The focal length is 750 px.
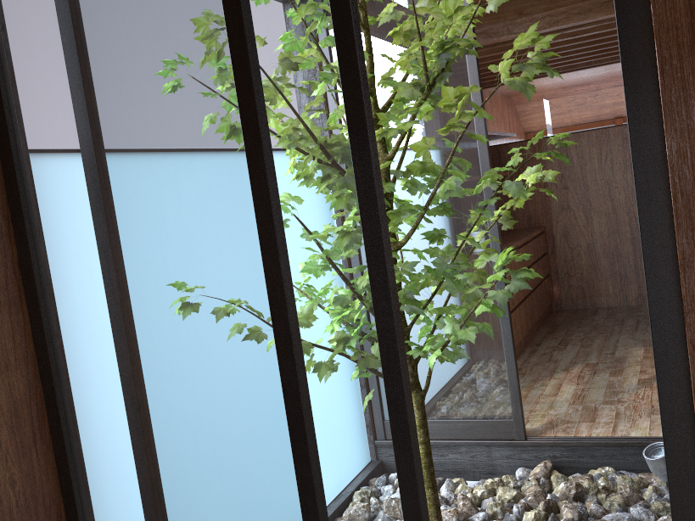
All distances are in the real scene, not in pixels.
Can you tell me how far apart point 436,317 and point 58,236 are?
1401mm

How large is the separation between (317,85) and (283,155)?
0.57 ft

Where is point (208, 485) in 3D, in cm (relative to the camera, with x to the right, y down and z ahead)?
(-34, 55, 182)

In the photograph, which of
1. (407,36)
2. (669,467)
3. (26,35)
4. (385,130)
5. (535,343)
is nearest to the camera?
(669,467)

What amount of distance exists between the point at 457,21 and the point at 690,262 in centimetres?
189

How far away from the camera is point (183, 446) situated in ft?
6.03

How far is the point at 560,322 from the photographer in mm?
6256

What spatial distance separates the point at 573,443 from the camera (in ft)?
11.6

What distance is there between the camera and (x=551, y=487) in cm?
345

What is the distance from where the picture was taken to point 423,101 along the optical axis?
245 centimetres

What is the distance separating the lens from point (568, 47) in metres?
5.50

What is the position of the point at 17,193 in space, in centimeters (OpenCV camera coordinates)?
(-84, -17, 192)

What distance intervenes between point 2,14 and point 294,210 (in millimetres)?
923

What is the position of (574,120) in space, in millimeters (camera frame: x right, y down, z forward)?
(1969, -1221, 6560)

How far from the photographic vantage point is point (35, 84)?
1.87 m

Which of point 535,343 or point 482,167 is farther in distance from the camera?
point 535,343

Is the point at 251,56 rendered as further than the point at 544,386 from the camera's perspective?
No

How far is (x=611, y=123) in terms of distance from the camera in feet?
21.1

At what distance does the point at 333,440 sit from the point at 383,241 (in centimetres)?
48

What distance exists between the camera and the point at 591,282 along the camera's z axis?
6.63 meters

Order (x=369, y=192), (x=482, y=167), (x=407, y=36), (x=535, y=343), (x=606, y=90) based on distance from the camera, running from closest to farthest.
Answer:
(x=369, y=192) → (x=407, y=36) → (x=482, y=167) → (x=535, y=343) → (x=606, y=90)

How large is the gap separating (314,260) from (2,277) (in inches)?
32.7

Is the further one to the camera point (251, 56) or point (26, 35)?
point (26, 35)
